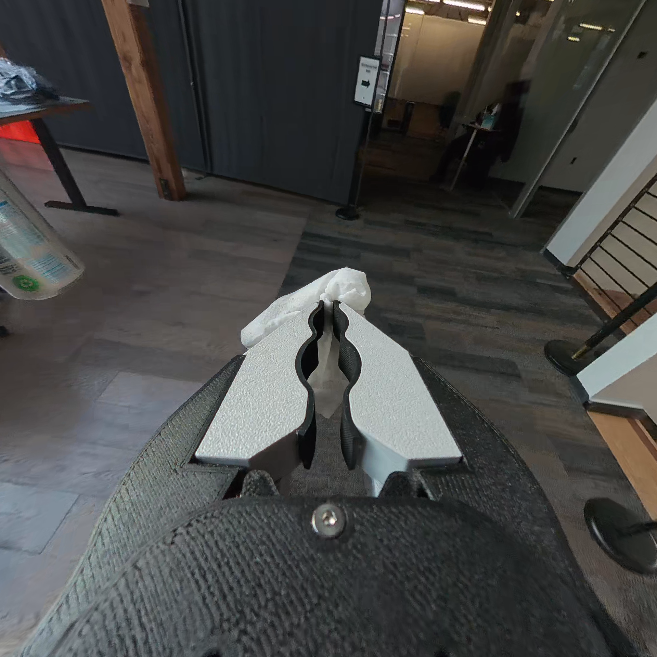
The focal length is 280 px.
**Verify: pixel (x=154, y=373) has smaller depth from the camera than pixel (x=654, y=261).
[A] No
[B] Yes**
B

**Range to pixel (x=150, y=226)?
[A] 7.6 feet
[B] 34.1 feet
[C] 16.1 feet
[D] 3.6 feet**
A

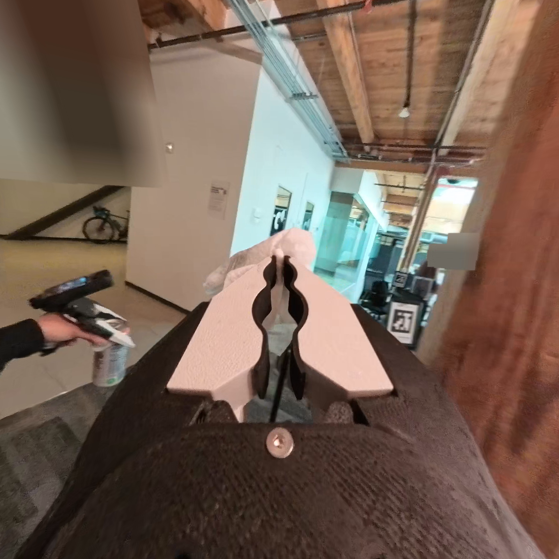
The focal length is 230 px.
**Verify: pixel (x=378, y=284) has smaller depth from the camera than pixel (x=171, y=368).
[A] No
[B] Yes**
A

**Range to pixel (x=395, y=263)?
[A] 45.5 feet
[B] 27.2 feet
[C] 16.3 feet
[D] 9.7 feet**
C

